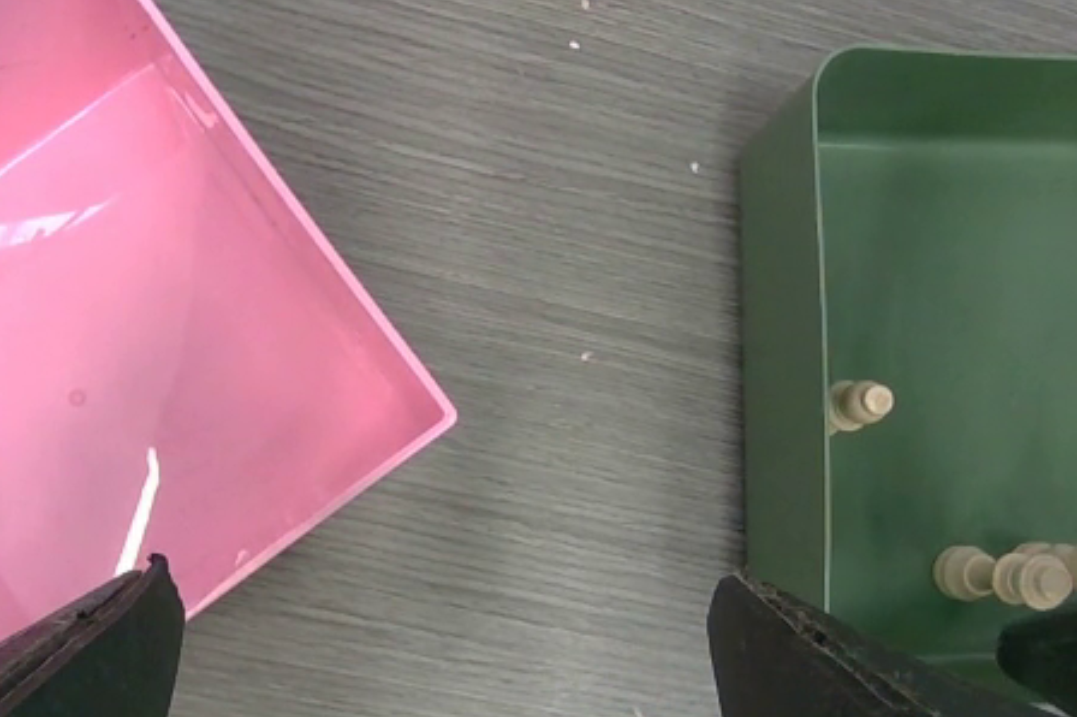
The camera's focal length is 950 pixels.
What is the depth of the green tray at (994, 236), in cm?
29.1
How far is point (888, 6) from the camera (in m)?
0.31
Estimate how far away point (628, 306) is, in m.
0.30
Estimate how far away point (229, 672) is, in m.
0.29
